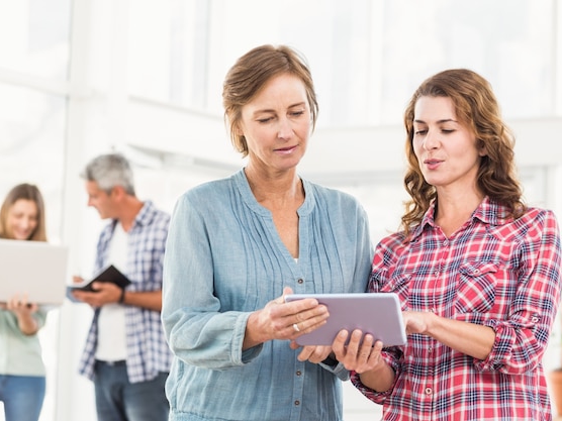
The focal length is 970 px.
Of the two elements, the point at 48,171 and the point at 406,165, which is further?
the point at 48,171

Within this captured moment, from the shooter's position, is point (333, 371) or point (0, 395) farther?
point (0, 395)

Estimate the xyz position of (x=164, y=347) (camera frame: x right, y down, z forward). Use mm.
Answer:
(-527, 621, 4364)

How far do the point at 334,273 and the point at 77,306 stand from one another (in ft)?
13.8

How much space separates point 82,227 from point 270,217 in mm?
4102

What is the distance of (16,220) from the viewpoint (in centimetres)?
484

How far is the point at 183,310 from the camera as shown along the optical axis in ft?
7.18

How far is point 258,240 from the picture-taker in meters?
2.26

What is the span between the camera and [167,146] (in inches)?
259

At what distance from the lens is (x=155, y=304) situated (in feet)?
14.2

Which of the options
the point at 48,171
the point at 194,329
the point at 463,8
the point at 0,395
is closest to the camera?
the point at 194,329

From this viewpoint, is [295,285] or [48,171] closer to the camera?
[295,285]

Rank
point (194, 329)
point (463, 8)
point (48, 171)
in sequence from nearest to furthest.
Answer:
point (194, 329) → point (48, 171) → point (463, 8)

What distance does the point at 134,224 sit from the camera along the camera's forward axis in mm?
4469

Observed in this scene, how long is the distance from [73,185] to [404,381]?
436 cm

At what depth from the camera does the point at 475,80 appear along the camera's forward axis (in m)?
2.26

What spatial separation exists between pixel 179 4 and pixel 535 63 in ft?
8.84

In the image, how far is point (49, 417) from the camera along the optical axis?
6.11 meters

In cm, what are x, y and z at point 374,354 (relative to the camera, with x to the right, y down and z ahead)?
(20, 31, 206)

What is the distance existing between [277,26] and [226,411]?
619 centimetres

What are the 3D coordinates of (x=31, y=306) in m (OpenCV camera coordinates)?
(-1.18, 0.46, 4.59)

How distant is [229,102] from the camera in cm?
233

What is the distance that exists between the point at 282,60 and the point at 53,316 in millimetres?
4288
